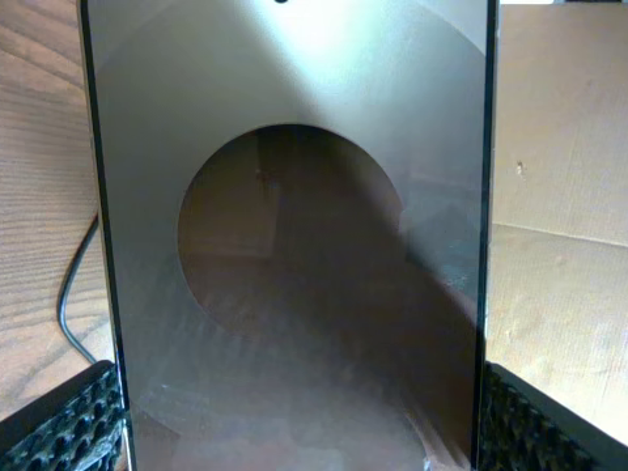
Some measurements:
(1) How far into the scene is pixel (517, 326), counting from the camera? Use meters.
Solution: 0.822 m
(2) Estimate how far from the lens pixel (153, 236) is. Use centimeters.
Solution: 8.3 cm
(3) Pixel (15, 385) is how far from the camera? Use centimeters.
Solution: 31.1 cm
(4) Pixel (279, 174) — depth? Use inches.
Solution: 3.1 in
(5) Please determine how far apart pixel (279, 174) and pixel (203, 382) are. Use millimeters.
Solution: 46 mm
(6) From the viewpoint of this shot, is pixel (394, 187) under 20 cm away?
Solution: yes
